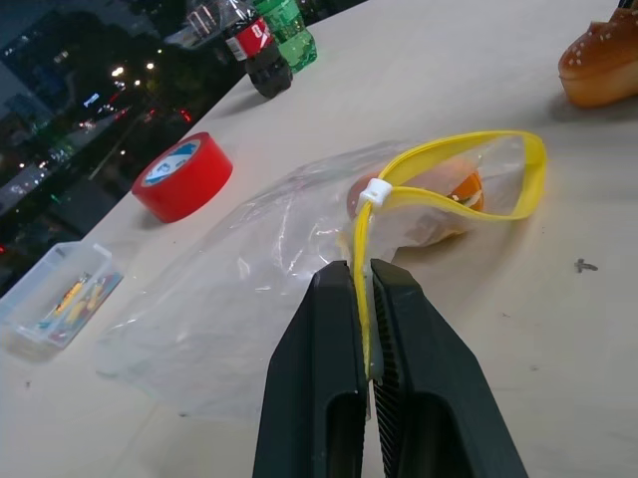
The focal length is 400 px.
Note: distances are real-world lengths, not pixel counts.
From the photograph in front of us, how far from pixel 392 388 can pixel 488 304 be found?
0.409 feet

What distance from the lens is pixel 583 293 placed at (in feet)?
0.51

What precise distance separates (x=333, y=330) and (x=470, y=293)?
0.13 metres

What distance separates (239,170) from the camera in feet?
1.44

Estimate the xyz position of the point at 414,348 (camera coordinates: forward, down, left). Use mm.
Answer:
(65, 17, -16)

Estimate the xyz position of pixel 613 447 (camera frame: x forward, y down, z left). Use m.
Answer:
(0.117, 0.061, -0.089)

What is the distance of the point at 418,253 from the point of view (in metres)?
0.21

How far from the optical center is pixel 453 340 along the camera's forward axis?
68 millimetres

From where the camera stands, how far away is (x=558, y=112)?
9.35 inches

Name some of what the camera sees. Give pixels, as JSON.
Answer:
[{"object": "yellow seal strip", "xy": [459, 164]}]

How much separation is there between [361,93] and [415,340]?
0.39 metres

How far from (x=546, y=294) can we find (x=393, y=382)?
0.13 m

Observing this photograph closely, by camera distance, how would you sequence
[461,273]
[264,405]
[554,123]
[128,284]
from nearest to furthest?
[264,405]
[461,273]
[554,123]
[128,284]

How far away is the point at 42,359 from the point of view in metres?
0.36

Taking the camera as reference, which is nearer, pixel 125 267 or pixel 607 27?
pixel 607 27

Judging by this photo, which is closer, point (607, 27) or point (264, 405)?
point (264, 405)

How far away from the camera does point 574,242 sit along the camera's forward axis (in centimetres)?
17.2

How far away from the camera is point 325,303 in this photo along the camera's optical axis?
76 mm
